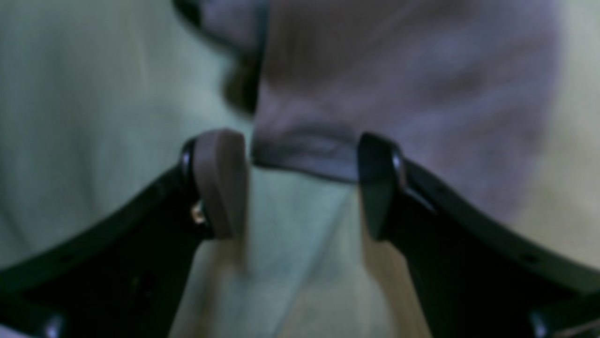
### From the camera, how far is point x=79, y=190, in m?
0.125 m

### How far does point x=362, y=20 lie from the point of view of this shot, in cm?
12.2 cm

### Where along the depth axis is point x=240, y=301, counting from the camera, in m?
0.123 m

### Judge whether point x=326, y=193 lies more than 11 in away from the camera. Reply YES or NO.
NO

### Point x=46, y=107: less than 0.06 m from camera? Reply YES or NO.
NO

